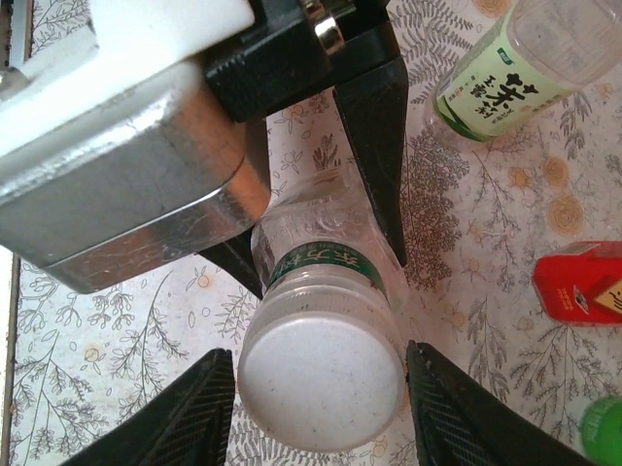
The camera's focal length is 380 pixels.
[INFO] Euclidean distance the point at (276, 434) to the point at (354, 24) (centimetres): 11
[INFO] further back: the point at (225, 366) or the point at (191, 329): point at (191, 329)
[INFO] range to the point at (354, 24) (centimetres): 10
[INFO] nearer the camera, the point at (16, 416) or the point at (411, 391): point at (411, 391)
[INFO] more distant of the point at (503, 223) / the point at (276, 434): point at (503, 223)
